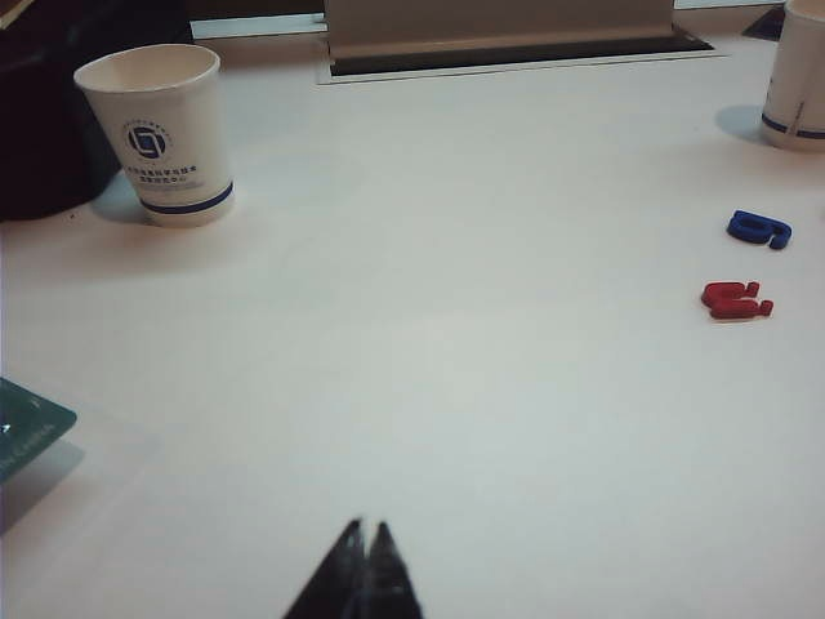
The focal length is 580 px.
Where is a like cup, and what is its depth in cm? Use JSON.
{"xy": [156, 129], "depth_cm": 30.6}
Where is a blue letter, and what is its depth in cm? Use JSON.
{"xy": [759, 228], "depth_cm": 33.4}
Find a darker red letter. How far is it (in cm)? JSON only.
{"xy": [737, 301], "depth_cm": 28.3}
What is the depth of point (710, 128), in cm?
44.0
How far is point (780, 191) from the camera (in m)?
0.369
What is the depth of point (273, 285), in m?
0.307
